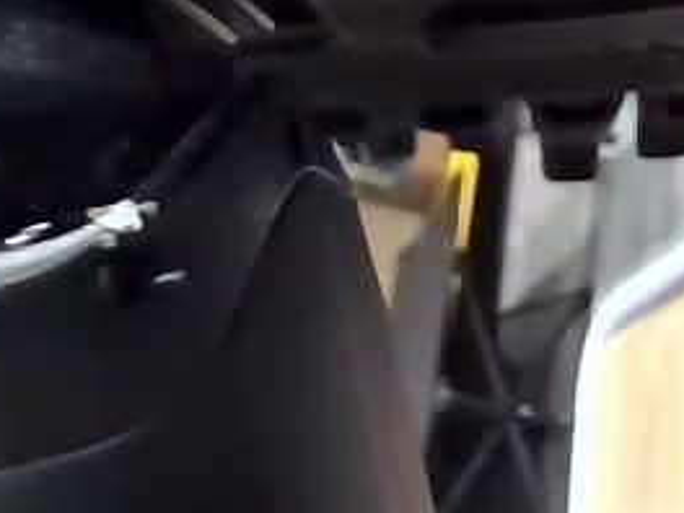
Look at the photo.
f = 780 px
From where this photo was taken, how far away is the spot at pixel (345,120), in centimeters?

The camera is 8.0cm from the spot at pixel (345,120).

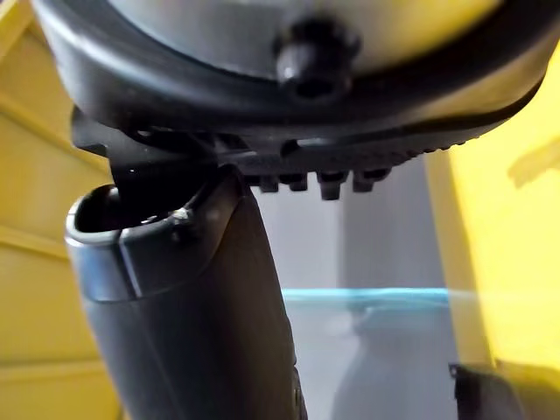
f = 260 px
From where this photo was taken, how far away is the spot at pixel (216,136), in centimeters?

The camera is 6.9cm from the spot at pixel (216,136).

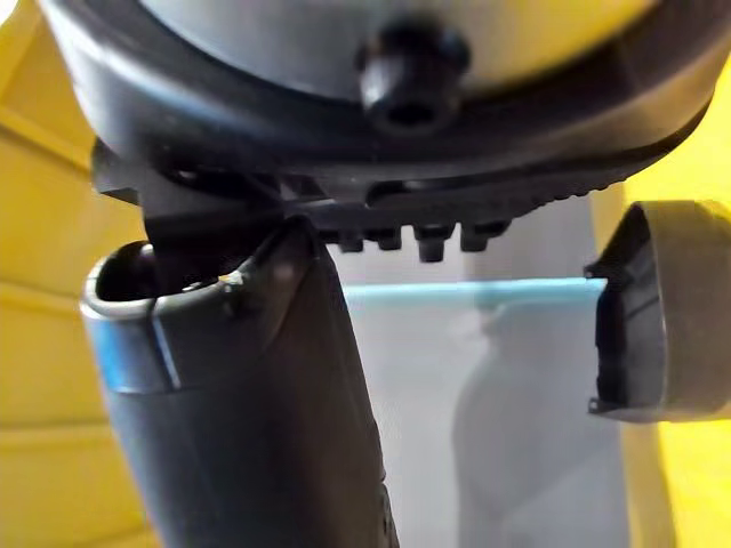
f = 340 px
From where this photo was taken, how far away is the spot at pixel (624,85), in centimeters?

The camera is 5.3cm from the spot at pixel (624,85).

